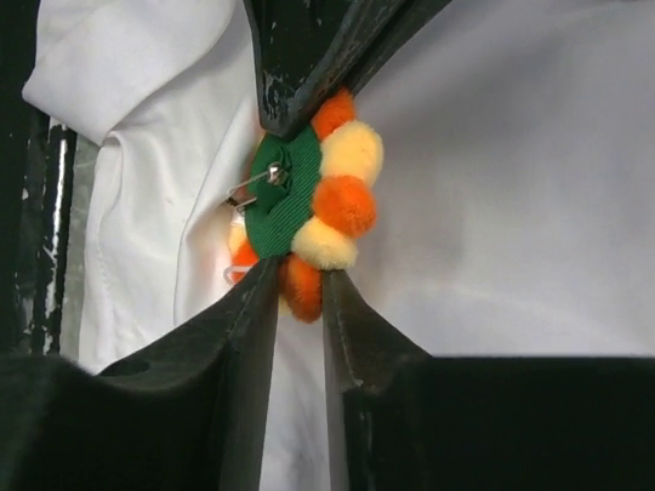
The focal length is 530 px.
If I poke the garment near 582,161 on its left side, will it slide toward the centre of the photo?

no

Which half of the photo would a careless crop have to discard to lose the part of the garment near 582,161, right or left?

right

